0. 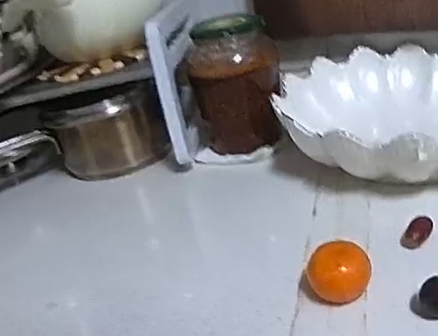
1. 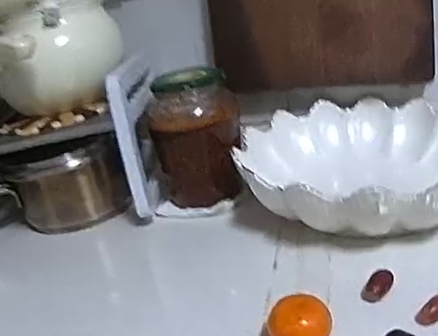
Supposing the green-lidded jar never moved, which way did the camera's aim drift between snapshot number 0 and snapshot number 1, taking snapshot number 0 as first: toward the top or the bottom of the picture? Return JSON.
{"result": "the top"}
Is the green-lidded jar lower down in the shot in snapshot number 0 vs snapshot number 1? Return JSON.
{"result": "no"}
